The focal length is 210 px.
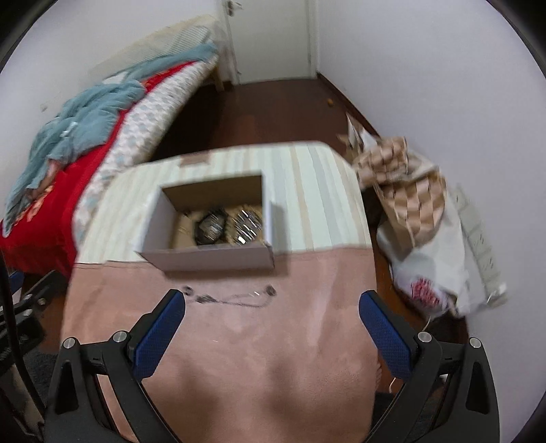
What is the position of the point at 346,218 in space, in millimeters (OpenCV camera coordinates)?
(120, -20, 323)

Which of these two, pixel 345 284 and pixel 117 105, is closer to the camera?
pixel 345 284

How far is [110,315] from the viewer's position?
0.849ft

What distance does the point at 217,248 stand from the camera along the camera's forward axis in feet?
0.776

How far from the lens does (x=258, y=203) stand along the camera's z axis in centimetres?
34.7

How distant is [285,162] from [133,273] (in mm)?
353

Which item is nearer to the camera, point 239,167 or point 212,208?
point 212,208

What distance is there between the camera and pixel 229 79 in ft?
6.018

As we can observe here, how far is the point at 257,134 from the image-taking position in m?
1.264

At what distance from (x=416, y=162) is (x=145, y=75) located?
80.76 inches

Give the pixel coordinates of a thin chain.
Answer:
(232, 300)

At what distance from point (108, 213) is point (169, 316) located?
0.458 m

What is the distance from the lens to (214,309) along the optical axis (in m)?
0.265

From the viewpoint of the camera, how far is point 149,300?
0.275 m

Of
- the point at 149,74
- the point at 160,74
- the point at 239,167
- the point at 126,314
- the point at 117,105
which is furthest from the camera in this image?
the point at 149,74

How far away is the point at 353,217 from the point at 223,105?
1.759 meters

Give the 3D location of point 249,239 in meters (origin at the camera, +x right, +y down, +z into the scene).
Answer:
(-0.034, 0.012, 0.316)

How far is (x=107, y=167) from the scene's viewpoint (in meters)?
0.459
